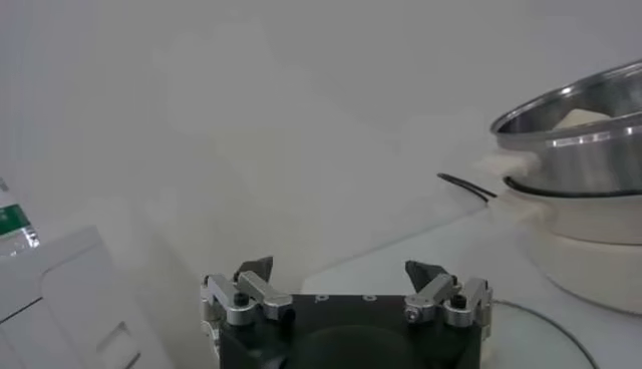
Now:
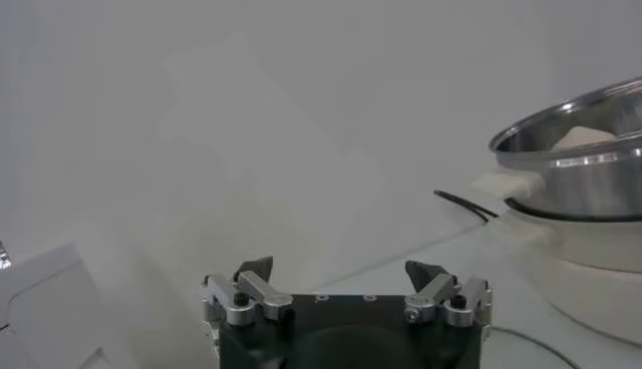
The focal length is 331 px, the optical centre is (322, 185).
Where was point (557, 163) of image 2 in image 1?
[553, 143]
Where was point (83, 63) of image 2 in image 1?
[96, 51]
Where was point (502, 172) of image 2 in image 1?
[501, 153]
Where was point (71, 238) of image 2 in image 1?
[88, 221]
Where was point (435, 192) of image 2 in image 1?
[438, 174]
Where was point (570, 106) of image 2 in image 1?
[569, 90]
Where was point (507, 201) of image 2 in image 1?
[505, 180]
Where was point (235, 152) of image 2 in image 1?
[244, 138]
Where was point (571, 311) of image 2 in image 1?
[565, 283]
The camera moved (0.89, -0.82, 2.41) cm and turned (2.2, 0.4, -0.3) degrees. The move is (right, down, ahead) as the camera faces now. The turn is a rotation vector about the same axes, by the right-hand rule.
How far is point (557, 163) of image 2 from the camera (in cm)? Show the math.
In image 1: (553, 143)
Lens distortion: small
With the camera's turn undone = (553, 143) rotated by (-2.2, -0.4, 0.3) degrees = (549, 157)
Shift in x = 549 − 557 = -8 px, too small to triangulate
Depth by eye ≈ 32.3 cm
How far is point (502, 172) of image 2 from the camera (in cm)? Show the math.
In image 1: (501, 153)
Lens distortion: small
With the camera's turn undone = (501, 153) rotated by (-2.2, -0.4, 0.3) degrees = (498, 167)
Shift in y = 167 − 172 = -5 px, too small to triangulate
Depth by eye ≈ 38.6 cm
